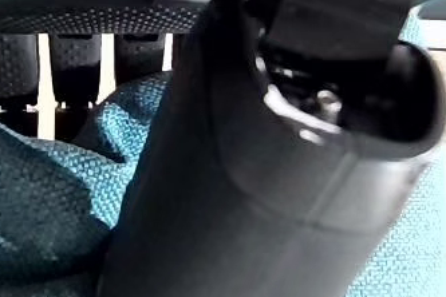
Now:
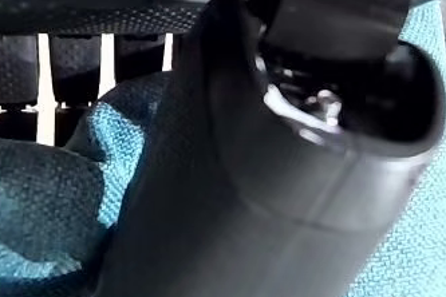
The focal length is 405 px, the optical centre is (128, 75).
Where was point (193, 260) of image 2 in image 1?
on the gripper
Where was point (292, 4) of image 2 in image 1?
on the gripper
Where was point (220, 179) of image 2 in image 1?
on the gripper
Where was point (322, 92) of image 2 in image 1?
on the gripper
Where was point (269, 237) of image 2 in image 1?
on the gripper
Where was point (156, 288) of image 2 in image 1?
on the gripper
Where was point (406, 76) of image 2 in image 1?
on the gripper
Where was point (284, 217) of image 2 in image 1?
on the gripper
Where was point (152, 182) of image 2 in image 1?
on the gripper
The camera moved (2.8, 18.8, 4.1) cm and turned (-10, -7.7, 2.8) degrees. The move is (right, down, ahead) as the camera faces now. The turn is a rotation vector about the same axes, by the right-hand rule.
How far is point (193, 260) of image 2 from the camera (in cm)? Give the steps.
Same point in image 1: it moves with the camera, so can't triangulate
Estimated depth ≈ 7.4 cm
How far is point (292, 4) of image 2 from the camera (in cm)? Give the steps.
Same point in image 1: it moves with the camera, so can't triangulate
Estimated depth ≈ 6.4 cm
